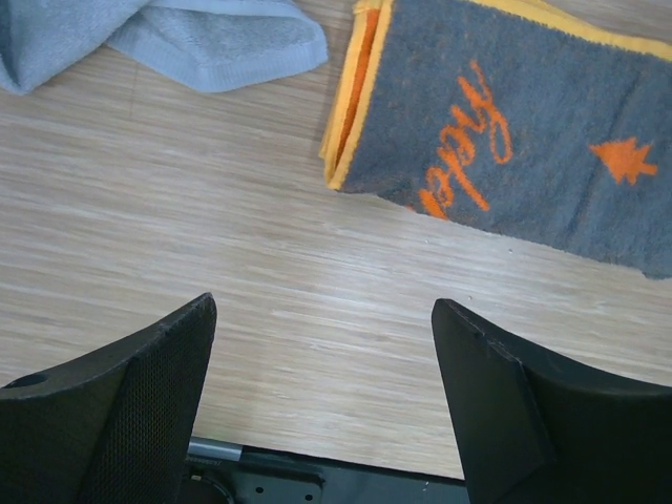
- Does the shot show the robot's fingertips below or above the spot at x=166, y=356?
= above
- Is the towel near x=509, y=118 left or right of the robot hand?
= right
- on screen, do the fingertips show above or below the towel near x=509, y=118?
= below
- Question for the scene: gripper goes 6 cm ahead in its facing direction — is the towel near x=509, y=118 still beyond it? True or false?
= true
